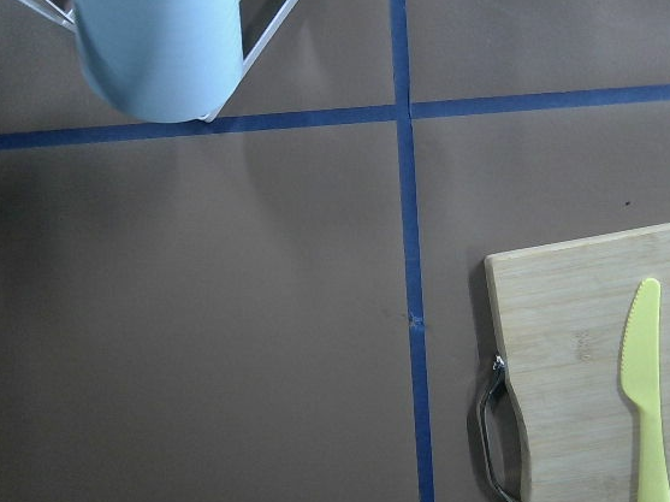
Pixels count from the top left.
(1) Which is the closer of the two, pixel (x=200, y=13) or pixel (x=243, y=353)? Return JSON.
Solution: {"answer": "pixel (x=200, y=13)"}
(2) Let me know the depth of pixel (x=1, y=106). Measure in centimeters. Return JSON.
Solution: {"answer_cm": 35.3}
(3) Please tell me the depth of pixel (x=252, y=33) as seen from the camera. Measure in centimeters. Return JSON.
Solution: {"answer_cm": 34.4}
(4) Estimate how far from the lens pixel (x=86, y=406) is. Measure in centimeters. Return JSON.
Solution: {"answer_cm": 36.6}
(5) Estimate the camera's range to pixel (x=332, y=39). Measure in centimeters. Return JSON.
Solution: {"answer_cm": 34.5}
(6) Can you measure pixel (x=200, y=13) to pixel (x=332, y=39) in centimeters? Return JSON.
Solution: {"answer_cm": 14.4}
(7) Given 80 centimetres, is pixel (x=401, y=89) nearer the camera than that? Return JSON.
Solution: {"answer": true}
